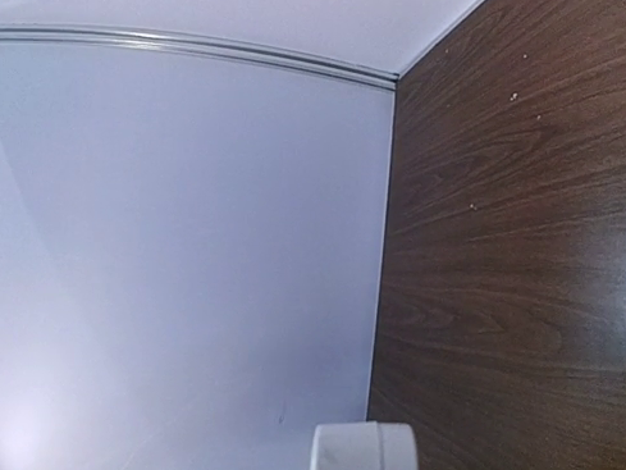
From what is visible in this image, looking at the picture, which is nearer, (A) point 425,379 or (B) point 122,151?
(A) point 425,379

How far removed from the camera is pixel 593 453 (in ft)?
0.84

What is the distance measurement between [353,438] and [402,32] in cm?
73.7

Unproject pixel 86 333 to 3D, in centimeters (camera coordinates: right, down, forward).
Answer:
(-40.8, 16.9, 69.3)

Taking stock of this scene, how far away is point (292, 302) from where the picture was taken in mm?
779

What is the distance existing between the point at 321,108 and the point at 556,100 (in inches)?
20.90

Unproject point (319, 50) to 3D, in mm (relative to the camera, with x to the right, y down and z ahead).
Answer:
(8, -356, 790)

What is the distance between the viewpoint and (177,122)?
0.77 m

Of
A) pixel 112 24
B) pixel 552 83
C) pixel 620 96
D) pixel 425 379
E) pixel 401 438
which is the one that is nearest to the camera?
pixel 401 438

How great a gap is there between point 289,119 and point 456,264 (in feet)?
1.49

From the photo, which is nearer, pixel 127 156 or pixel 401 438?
pixel 401 438

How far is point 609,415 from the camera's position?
25.3cm

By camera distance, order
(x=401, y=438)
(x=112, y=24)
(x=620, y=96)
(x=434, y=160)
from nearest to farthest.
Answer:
(x=401, y=438), (x=620, y=96), (x=434, y=160), (x=112, y=24)

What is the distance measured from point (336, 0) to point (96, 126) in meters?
0.48

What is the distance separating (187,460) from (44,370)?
31.2 cm

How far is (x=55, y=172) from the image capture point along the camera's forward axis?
70.8 cm

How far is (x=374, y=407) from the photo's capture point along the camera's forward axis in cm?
69.8

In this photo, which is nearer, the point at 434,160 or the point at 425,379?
the point at 425,379

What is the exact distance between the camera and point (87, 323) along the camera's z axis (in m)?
0.69

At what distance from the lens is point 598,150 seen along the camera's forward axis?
1.003 feet

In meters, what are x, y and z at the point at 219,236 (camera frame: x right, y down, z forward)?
(-0.166, 0.002, 0.764)

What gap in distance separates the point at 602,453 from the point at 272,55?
32.11 inches

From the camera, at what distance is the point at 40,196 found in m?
0.70
